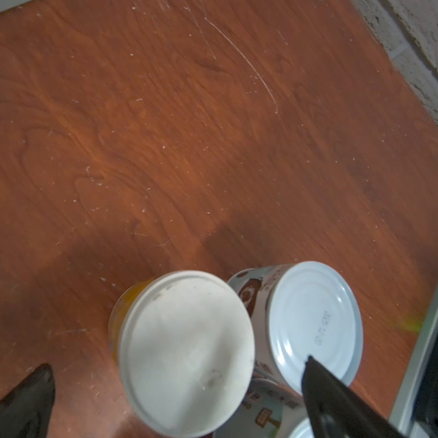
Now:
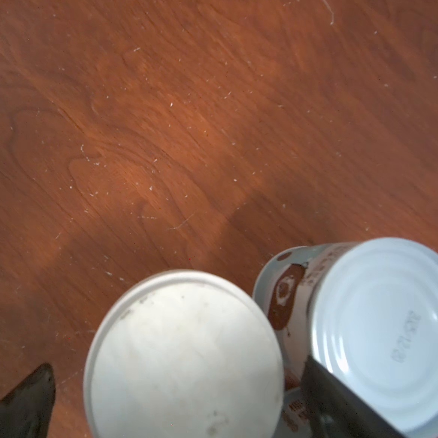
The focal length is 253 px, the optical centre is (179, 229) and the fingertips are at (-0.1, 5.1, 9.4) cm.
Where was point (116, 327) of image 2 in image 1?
[149, 306]
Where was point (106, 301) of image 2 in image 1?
[99, 303]
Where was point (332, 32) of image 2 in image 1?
[276, 118]
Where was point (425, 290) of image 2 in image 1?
[333, 297]
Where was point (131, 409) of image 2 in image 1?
[157, 367]
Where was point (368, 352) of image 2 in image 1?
[302, 337]
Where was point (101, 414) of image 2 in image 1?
[135, 371]
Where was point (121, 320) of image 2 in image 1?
[153, 301]
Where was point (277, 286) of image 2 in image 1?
[240, 294]
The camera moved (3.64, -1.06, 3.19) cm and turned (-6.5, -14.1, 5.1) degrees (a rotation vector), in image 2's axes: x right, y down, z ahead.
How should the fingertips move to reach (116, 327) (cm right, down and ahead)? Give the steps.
In image 1: (149, 306)
Lens distortion: small
With the camera's turn undone = (149, 306) rotated by (6.5, 14.1, -5.1) degrees = (217, 275)
Disparity in x = 217 - 116 = 101 px
Pixels from centre = 217 - 179 = 38 px
Depth = (focal length * move right - pixels from centre * move ahead) / disparity = (253 * 3.64 - 38 * 3.19) / 101 = (920.92 - 121.22) / 101 = 799.7 / 101 = 7.9 cm
Right of the camera ~ -2.0 cm
Down from the camera ~ 2.9 cm
From the fingertips = (right, down, depth) - fingertips = (-2.0, 2.9, 7.9) - (-0.1, 5.1, 9.4) = (-1.9, -2.2, -1.5) cm
Between the fingers? no
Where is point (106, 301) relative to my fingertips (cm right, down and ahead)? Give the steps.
In image 1: (99, 303)
Lens distortion: small
With the camera's turn undone = (99, 303) rotated by (6.5, 14.1, -5.1) degrees = (170, 274)
Disparity in x = 170 - 106 = 64 px
Pixels from centre = 170 - 179 = -9 px
Depth = (focal length * move right - pixels from centre * move ahead) / disparity = (253 * 3.64 - (-9) * 3.19) / 64 = (920.92 - (-28.71)) / 64 = 949.63 / 64 = 14.8 cm
Right of the camera ~ -4.3 cm
Down from the camera ~ 3.9 cm
From the fingertips = (right, down, depth) - fingertips = (-4.3, 3.9, 14.8) - (-0.1, 5.1, 9.4) = (-4.2, -1.2, 5.4) cm
Between the fingers? no
